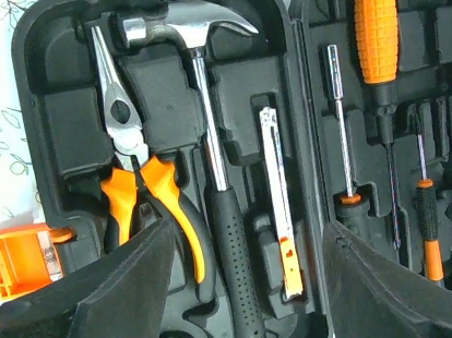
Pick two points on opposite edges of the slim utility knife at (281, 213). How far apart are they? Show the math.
Actual size ≈ 12.3 cm
Edges: (266, 107), (294, 296)
Size in pixels = √((294 − 266)² + (296 − 107)²) = 191 px
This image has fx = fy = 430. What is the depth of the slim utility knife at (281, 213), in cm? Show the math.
Depth = focal length × actual size ÷ size in pixels = 430 × 12.3 ÷ 191 = 27.7 cm
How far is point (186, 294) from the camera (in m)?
0.258
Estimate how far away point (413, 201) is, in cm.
31.2
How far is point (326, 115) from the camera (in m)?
0.274
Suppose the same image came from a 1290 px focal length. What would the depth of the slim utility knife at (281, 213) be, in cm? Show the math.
Depth = focal length × actual size ÷ size in pixels = 1290 × 12.3 ÷ 191 = 83.1 cm
